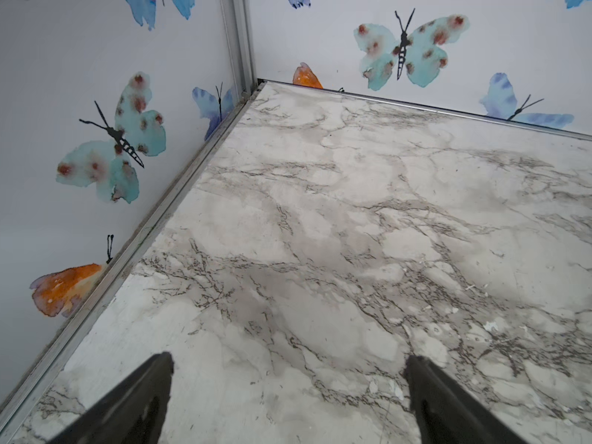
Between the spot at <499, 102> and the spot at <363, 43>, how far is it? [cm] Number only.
22.8
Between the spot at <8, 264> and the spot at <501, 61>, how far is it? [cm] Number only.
62.7
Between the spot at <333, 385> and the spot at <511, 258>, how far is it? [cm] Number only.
22.0
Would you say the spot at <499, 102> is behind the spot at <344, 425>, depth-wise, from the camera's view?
yes
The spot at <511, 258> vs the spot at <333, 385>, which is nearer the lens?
spot at <333, 385>
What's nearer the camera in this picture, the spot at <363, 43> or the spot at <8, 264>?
spot at <8, 264>
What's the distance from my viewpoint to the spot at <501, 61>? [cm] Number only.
36.5
